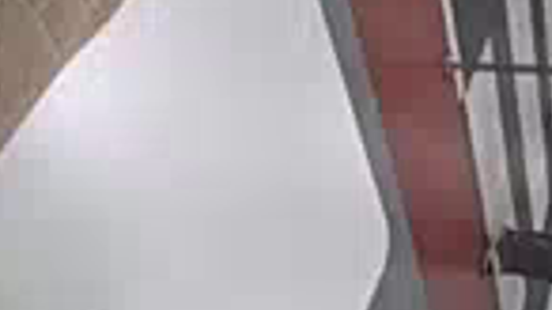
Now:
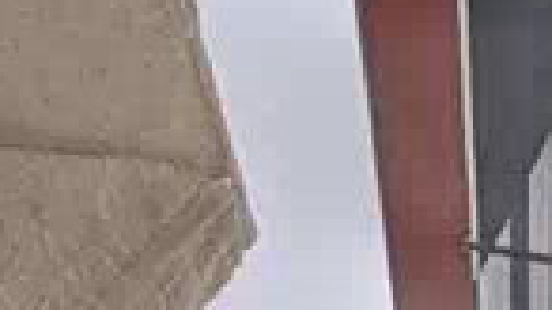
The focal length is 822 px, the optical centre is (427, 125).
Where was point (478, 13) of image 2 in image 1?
out of view
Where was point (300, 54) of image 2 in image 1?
out of view
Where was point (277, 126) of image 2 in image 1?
out of view
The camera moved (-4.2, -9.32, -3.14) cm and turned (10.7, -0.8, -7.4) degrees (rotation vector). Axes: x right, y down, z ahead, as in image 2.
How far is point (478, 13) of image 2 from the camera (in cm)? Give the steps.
Match in image 1: out of view, so can't triangulate
Depth by eye ≈ 351.7 cm
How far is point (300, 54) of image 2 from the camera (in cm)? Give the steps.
Match in image 1: out of view, so can't triangulate
Depth by eye ≈ 57.1 cm
